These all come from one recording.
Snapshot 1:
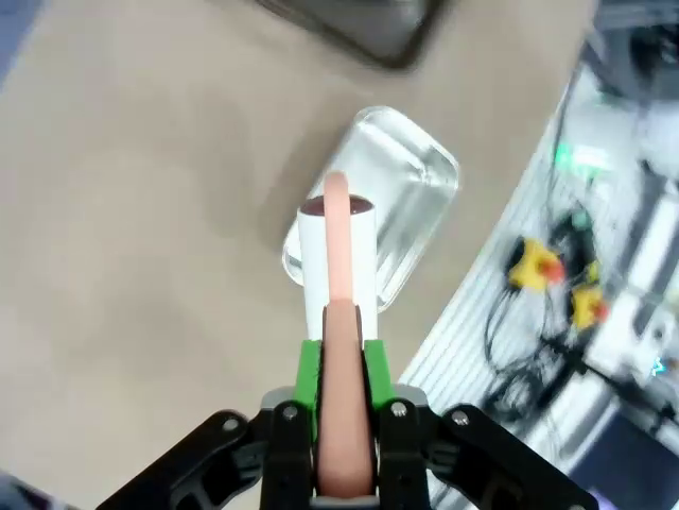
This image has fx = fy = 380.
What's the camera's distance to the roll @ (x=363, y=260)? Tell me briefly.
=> Maybe 19.8 cm.
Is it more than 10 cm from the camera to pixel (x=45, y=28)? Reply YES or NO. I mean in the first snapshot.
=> YES
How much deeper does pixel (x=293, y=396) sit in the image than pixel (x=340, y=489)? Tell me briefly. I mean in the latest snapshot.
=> Close to 2.6 cm.
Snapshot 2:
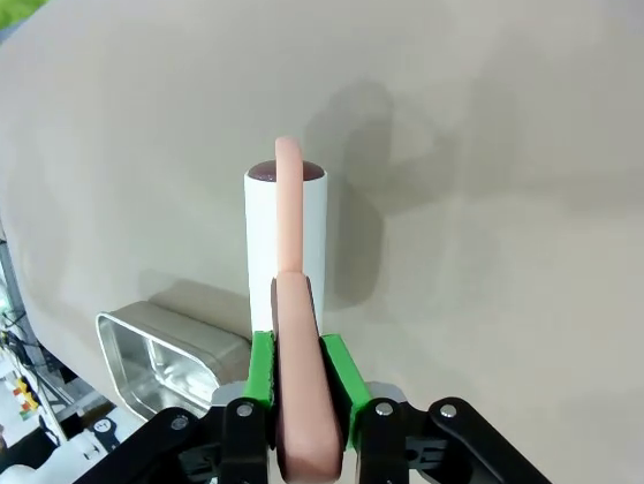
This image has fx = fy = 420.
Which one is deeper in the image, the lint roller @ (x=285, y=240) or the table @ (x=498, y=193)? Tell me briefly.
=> The farther one is the table.
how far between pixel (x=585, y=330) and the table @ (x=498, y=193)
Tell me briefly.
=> Around 9.4 cm.
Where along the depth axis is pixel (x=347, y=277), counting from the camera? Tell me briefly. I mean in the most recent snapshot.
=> Depth: 27.2 cm.
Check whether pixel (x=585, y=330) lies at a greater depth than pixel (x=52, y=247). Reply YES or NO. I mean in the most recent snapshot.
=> NO
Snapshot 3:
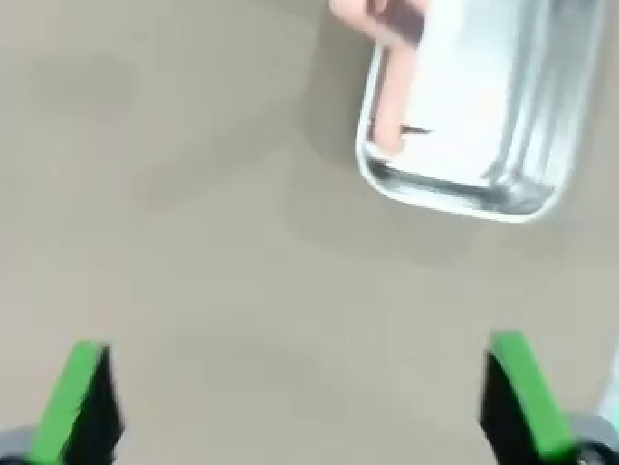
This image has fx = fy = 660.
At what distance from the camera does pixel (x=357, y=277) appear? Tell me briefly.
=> About 42.8 cm from the camera.
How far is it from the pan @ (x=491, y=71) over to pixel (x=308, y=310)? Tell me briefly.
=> That's roughly 19.6 cm.
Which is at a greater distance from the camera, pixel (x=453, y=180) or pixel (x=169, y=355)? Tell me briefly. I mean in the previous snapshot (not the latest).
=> Pixel (x=169, y=355), by depth.
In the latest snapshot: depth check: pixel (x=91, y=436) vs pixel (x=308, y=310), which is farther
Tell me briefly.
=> Pixel (x=308, y=310), by depth.
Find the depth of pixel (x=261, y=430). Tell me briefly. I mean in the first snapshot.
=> About 10.2 cm from the camera.
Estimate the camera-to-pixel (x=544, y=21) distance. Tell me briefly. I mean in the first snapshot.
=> I'd say 42.0 cm.
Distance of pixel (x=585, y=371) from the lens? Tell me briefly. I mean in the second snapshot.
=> Close to 20.4 cm.
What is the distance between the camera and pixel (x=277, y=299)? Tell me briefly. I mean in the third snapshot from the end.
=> Pixel (x=277, y=299) sits about 41.5 cm away.
